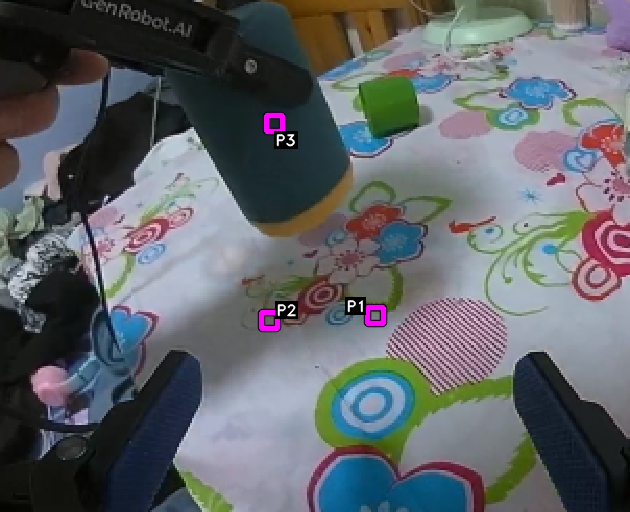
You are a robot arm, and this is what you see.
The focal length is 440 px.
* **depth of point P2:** 0.26 meters
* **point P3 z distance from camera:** 0.18 meters
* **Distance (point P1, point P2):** 0.07 meters
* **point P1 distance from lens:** 0.24 meters
